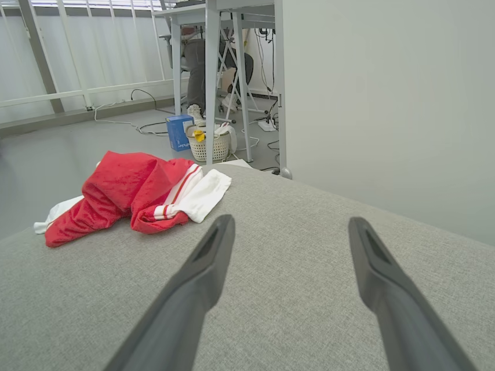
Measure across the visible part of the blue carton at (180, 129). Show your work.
True size: about 19.2 cm
Edges: (178, 115), (184, 150)
Size in pixels = sqrt((184 - 178)^2 + (150 - 115)^2) = 36 px
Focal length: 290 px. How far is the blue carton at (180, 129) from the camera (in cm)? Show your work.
Depth = focal length * true size / size in pixels = 290 * 19.2 / 36 = 154.7 cm
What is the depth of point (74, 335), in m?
0.230
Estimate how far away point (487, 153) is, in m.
0.440
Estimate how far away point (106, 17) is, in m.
2.178
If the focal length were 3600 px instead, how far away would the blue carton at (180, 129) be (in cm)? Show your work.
Depth = focal length * true size / size in pixels = 3600 * 19.2 / 36 = 1920.0 cm
